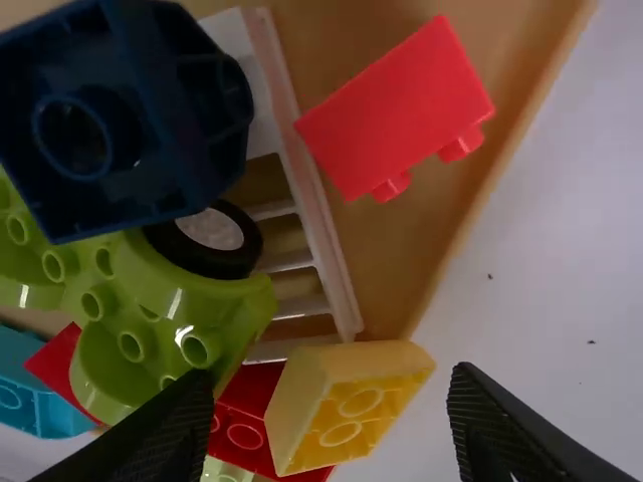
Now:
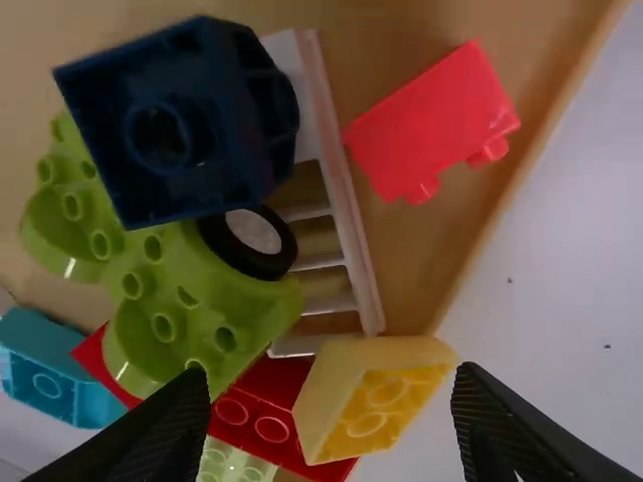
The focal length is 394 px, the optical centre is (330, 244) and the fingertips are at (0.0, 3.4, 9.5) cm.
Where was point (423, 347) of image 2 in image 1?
[397, 353]
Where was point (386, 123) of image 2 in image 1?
[345, 112]
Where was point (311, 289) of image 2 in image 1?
[281, 290]
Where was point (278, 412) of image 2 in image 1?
[250, 419]
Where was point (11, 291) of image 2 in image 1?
out of view
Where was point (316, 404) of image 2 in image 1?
[284, 415]
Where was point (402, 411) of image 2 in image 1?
[379, 418]
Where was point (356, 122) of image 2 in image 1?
[311, 112]
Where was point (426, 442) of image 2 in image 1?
[411, 445]
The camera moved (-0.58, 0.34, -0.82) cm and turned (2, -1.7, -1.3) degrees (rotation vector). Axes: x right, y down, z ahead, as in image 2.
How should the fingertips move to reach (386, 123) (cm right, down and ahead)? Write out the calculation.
Same point in image 1: (345, 112)
Lens distortion: small
Corrected for the turn = (345, 112) rotated by (-2, 1.7, 1.3) degrees = (359, 127)
Disparity in x = 359 - 386 = -27 px
Pixels from centre = 359 - 330 = 29 px
Depth = (focal length * move right - pixels from centre * move ahead) / disparity = (394 * (-0.58) - 29 * (-0.82)) / (-27) = (-228.52 - (-23.78)) / (-27) = -204.74 / (-27) = 7.6 cm
Right of the camera = (x - centre x) * depth / focal length = (386 - 330) * 7.6 / 394 = 1.1 cm
Down from the camera = (y - centre y) * depth / focal length = (123 - 244) * 7.6 / 394 = -2.3 cm
From the fingertips = (right, down, depth) - fingertips = (1.1, -2.3, 7.6) - (0.0, 3.4, 9.5) = (1.1, -5.7, -1.9) cm
Between the fingers? no
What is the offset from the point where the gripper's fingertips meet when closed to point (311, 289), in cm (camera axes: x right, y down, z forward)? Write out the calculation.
Same point in image 1: (281, 290)
Lens distortion: small
Corrected for the turn = (281, 290) rotated by (-2, 1.7, 1.3) degrees = (291, 303)
Disparity in x = 291 - 311 = -20 px
Pixels from centre = 291 - 330 = -39 px
Depth = (focal length * move right - pixels from centre * move ahead) / disparity = (394 * (-0.58) - (-39) * (-0.82)) / (-20) = (-228.52 - 31.98) / (-20) = -260.5 / (-20) = 13.0 cm
Right of the camera = (x - centre x) * depth / focal length = (311 - 330) * 13.0 / 394 = -0.6 cm
Down from the camera = (y - centre y) * depth / focal length = (289 - 244) * 13.0 / 394 = 1.5 cm
From the fingertips = (right, down, depth) - fingertips = (-0.6, 1.5, 13.0) - (0.0, 3.4, 9.5) = (-0.6, -1.9, 3.5) cm
Between the fingers? no
